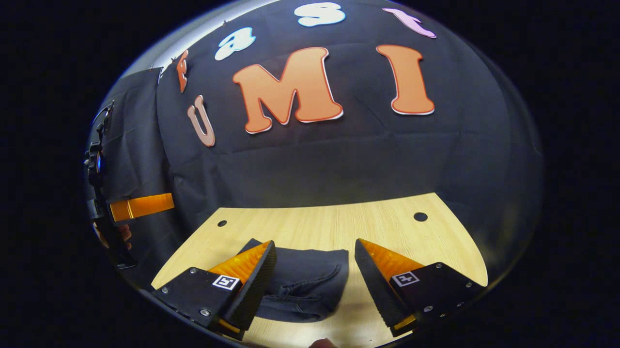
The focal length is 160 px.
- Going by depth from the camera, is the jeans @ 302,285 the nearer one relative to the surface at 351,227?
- Yes
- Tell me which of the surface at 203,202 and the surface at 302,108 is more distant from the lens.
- The surface at 203,202
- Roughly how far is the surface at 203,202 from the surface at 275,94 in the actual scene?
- ~87.8 centimeters
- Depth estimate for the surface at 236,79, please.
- ~40.6 centimeters
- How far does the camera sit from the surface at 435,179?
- ~48.3 centimeters
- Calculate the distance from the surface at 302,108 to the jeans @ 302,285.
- ~54.1 centimeters
